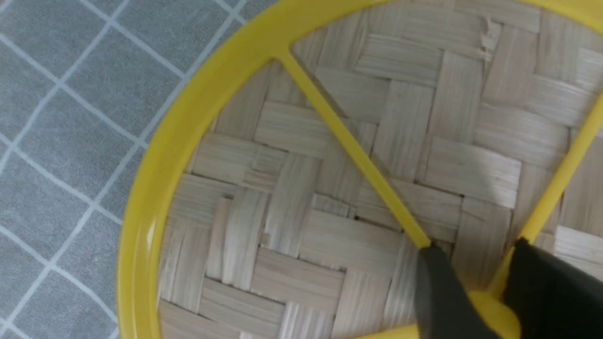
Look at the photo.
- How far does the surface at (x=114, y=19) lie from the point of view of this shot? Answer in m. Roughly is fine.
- 0.22 m
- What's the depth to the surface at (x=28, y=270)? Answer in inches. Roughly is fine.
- 9 in
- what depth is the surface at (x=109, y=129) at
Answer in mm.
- 219 mm
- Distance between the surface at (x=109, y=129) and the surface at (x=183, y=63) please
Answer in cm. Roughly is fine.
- 5 cm
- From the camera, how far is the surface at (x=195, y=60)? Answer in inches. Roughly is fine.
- 8 in
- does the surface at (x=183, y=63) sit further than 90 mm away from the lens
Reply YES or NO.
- YES
